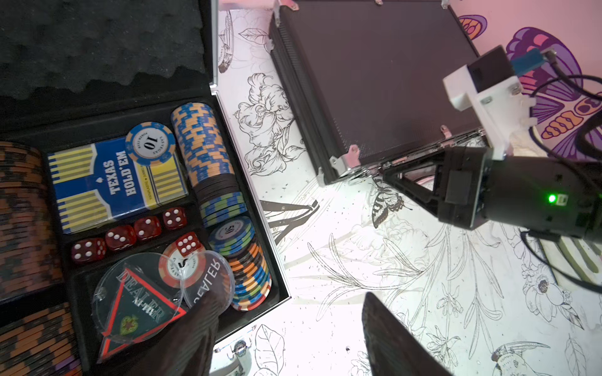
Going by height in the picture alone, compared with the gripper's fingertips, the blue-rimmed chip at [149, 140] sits higher.
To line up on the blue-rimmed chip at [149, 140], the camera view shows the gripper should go up.
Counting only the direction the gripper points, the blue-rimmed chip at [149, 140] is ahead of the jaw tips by 12.1 cm.
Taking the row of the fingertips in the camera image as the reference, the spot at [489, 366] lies below it.
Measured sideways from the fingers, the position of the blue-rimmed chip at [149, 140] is 12.5 cm to the left.
